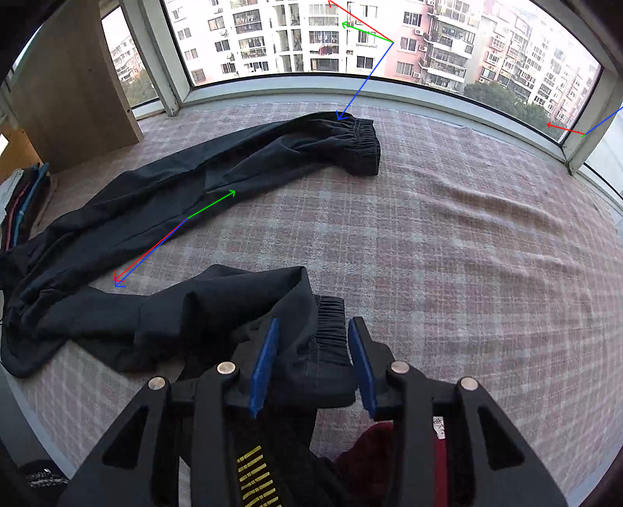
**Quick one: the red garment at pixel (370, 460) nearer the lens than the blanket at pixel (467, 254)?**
yep

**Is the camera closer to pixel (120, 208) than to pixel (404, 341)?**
nope

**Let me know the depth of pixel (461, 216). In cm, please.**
~22.7 cm

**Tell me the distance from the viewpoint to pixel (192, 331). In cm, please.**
~15.7 cm

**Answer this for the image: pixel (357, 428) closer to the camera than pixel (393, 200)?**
yep

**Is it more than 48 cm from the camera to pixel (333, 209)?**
nope

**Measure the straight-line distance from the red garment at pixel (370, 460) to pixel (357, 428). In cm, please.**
~4.0 cm

